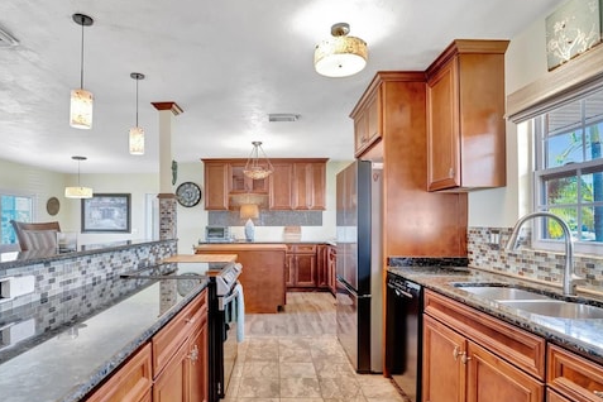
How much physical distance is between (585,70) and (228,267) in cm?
225

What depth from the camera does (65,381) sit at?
66cm

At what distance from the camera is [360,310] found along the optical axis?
2.72 meters

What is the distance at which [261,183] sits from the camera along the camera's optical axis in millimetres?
6093

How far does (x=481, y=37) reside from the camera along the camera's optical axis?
230 cm

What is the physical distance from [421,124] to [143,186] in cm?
650

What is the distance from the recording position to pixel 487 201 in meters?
2.56

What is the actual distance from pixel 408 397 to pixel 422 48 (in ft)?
7.60

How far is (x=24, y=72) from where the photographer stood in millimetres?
2500

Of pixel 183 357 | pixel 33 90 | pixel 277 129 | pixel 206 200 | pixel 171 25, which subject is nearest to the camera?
pixel 183 357

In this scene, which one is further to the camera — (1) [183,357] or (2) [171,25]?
(2) [171,25]

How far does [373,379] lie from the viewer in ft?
8.52

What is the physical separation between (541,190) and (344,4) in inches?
63.8

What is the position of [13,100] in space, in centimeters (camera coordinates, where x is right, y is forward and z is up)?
(-275, 305, 95)

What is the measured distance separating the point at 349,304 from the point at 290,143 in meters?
2.74

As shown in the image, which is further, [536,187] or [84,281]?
[536,187]

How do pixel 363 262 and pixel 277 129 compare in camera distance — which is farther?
pixel 277 129

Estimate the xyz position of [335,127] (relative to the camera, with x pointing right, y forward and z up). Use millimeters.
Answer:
(391, 4222, 882)

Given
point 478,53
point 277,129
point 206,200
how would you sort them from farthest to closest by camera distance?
point 206,200 → point 277,129 → point 478,53

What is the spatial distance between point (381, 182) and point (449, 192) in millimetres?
521

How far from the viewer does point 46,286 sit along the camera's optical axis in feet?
4.36

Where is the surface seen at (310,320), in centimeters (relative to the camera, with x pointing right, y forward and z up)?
(9, 415, -149)

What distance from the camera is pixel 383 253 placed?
2710 millimetres
